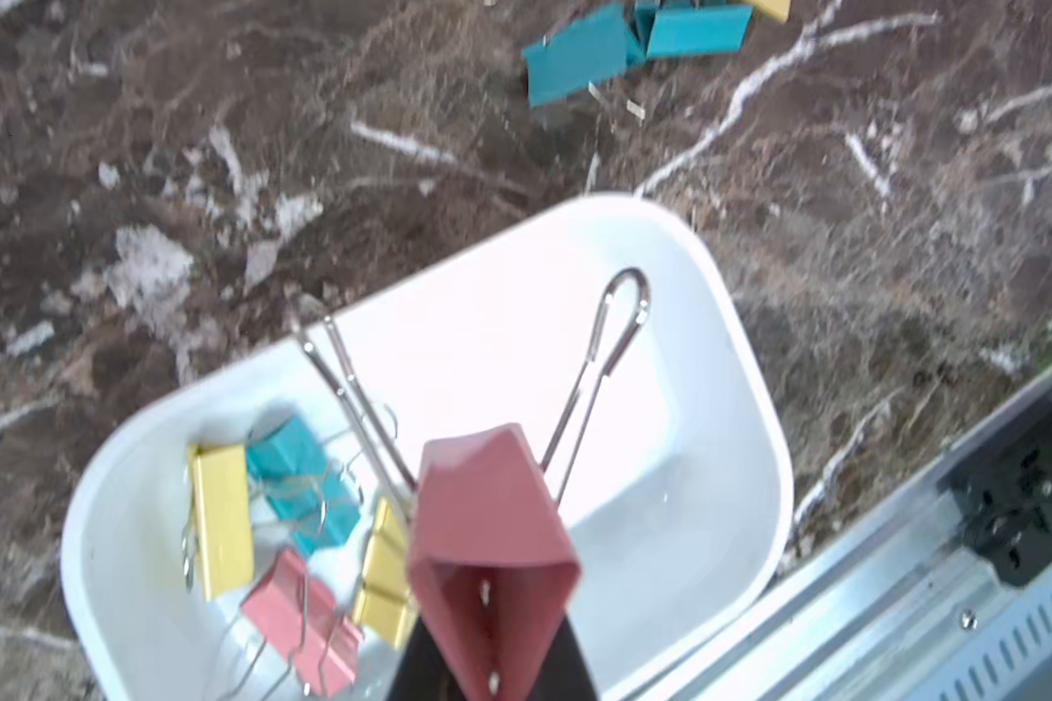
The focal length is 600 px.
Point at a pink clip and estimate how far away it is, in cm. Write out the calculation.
Location: (317, 648)
Edge pixels: (263, 576), (354, 679)
Size in pixels = √((354 - 263)² + (679 - 576)²) = 137 px
Real size ≈ 5.1 cm
Distance = focal length · real size / size in pixels = 600 · 5.1 / 137 = 22.3 cm
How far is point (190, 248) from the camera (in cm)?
25.4
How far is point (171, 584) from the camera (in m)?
0.225
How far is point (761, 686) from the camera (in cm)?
30.3
